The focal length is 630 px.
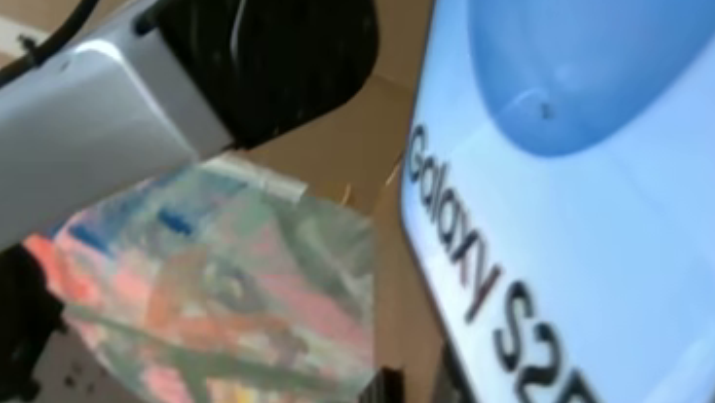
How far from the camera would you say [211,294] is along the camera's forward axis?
1.081 meters

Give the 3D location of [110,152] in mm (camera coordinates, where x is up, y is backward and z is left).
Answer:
(17, -224, 89)

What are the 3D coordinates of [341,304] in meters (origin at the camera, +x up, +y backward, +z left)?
(-0.180, -1.092, 0.028)

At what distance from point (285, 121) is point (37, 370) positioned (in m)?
0.217

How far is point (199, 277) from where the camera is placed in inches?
41.63

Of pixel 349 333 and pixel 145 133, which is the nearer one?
pixel 145 133

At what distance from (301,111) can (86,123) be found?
75 millimetres

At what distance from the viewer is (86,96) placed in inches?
8.23

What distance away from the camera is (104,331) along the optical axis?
1.130 meters

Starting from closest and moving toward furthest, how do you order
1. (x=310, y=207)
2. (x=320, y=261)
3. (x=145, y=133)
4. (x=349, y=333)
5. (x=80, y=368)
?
1. (x=145, y=133)
2. (x=80, y=368)
3. (x=310, y=207)
4. (x=320, y=261)
5. (x=349, y=333)

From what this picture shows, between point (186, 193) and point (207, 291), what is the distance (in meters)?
0.203

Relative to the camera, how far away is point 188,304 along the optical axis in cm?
109.4

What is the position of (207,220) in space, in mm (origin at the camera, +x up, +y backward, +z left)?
(-31, -990, 238)

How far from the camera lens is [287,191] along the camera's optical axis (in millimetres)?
947

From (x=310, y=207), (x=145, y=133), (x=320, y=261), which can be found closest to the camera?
(x=145, y=133)

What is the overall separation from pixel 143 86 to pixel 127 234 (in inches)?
34.08

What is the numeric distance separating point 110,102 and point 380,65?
0.648 m

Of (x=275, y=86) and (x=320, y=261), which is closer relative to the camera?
(x=275, y=86)

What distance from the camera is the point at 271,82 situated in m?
0.202

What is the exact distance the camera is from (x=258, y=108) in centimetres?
20.8

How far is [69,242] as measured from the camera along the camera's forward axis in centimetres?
101.7

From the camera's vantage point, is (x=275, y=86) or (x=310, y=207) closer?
(x=275, y=86)

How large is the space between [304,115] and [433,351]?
42.1 cm
